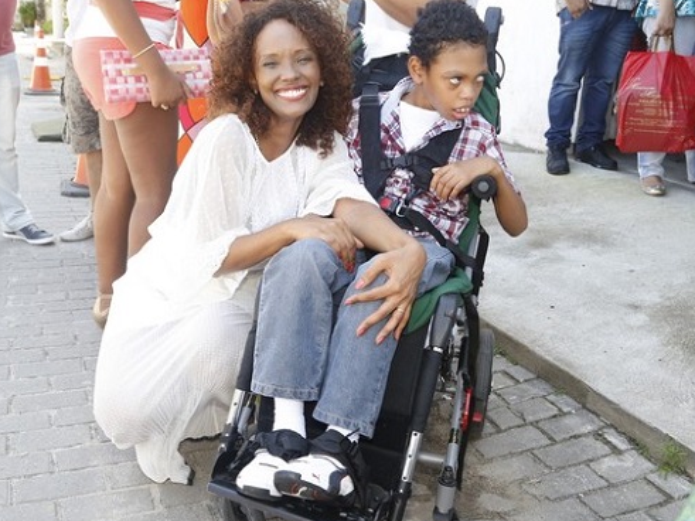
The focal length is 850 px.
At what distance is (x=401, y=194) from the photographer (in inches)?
117

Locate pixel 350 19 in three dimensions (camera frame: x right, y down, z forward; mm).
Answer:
(11, -939, 3300)

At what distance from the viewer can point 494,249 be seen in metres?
4.69

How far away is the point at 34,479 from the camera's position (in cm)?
291

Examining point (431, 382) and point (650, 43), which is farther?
point (650, 43)

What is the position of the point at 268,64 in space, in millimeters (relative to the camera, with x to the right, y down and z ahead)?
(-258, -639, 2767)

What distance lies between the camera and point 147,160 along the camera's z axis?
354 cm

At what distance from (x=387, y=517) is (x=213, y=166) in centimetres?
119

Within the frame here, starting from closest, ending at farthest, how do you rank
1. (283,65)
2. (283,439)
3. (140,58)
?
(283,439), (283,65), (140,58)

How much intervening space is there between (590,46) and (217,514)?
13.9 ft

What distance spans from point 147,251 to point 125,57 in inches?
35.6

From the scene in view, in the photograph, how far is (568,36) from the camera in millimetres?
5708

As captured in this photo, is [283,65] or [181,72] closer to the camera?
[283,65]

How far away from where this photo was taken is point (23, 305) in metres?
4.38

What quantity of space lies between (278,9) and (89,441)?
5.62 feet

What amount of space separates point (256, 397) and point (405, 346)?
0.48 meters

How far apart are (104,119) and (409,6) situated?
140 centimetres

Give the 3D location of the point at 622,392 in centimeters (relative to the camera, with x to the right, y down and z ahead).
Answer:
(108, 52, 332)

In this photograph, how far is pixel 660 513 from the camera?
2.79m

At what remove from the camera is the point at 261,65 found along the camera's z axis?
2.77 m

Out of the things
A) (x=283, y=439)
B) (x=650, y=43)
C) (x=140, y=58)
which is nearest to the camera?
(x=283, y=439)

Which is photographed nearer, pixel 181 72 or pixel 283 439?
pixel 283 439

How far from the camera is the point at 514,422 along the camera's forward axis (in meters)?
3.34
